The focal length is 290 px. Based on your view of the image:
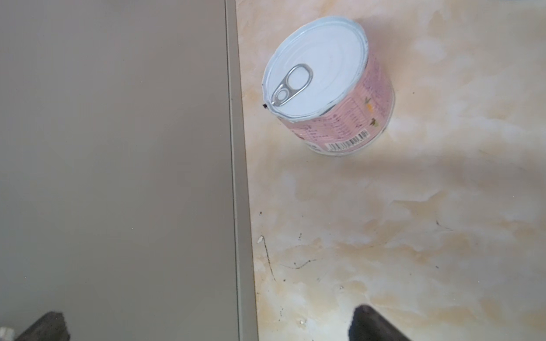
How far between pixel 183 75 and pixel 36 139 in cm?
14.6

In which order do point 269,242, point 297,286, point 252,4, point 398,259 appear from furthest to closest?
point 252,4 > point 269,242 > point 297,286 > point 398,259

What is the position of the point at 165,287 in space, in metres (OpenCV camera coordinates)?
(-0.066, 0.066, 0.170)

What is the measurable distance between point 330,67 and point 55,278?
191mm

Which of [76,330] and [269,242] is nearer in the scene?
[76,330]

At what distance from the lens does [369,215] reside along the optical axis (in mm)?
220

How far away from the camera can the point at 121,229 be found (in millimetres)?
153

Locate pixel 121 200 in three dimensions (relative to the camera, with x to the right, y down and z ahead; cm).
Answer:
(-8.9, 1.6, 15.7)

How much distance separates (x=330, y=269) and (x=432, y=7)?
0.646 ft

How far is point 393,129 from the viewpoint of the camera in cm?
23.2

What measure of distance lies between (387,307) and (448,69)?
151 millimetres

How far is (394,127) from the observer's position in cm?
23.2

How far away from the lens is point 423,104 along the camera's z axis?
0.228 metres

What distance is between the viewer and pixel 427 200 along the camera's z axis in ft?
0.679

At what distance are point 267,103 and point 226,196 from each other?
3.23 inches

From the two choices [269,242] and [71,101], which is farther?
[269,242]

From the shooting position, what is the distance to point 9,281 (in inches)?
3.90

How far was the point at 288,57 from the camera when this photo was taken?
223mm

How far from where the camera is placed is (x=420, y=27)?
24.7 cm

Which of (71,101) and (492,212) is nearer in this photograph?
(71,101)

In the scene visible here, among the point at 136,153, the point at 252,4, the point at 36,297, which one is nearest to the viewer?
the point at 36,297

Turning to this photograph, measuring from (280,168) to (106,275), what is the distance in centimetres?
16.8

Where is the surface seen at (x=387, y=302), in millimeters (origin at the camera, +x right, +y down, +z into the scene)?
(64, 73, 199)
